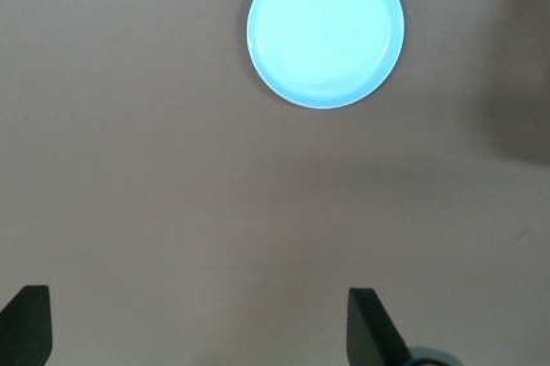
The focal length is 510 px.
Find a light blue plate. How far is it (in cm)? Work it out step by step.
Pixel: (325, 26)
Edge pixels: (247, 29), (403, 29)
Span in the image = 403 − 247 = 156 px
True span ≈ 18.4 cm
Distance from the camera = focal length × true span ÷ span in the image = 510 × 18.4 ÷ 156 = 60.2 cm
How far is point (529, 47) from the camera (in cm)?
60.3
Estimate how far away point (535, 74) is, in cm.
60.9
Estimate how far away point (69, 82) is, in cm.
64.4
